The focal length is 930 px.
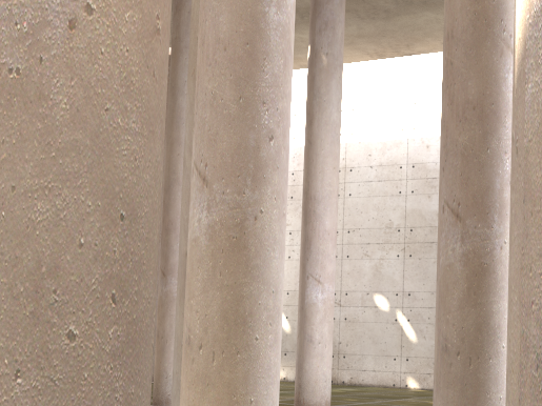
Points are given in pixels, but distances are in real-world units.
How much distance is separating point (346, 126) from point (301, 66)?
258cm

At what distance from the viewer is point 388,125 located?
3127 centimetres

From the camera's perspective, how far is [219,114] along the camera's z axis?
7.55 m

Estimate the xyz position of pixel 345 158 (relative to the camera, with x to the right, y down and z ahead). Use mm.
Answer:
(2567, -1528, 32017)

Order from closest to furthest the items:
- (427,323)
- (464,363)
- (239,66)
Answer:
(239,66)
(464,363)
(427,323)

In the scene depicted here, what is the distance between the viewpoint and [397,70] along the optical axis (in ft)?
104

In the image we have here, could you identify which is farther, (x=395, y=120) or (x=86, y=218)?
(x=395, y=120)

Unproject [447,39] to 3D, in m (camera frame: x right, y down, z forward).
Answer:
(1.77, -1.64, 9.34)

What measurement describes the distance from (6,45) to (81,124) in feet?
1.03

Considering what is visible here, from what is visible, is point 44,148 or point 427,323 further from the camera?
point 427,323

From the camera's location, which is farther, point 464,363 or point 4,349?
point 464,363

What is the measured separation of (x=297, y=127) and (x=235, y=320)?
26273mm

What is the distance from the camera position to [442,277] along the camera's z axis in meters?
8.97

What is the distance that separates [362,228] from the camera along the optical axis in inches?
1231

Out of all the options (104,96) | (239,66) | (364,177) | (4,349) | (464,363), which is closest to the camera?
(4,349)

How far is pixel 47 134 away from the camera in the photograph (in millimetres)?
2898

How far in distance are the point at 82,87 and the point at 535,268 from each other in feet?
4.88

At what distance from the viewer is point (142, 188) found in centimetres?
309

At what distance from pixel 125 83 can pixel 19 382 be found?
980mm

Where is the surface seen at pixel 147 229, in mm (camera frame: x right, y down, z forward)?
(-400, 90, 3116)

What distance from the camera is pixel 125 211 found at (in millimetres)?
3017

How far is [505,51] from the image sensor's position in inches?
357

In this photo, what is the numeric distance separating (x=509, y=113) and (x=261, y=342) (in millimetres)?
3537
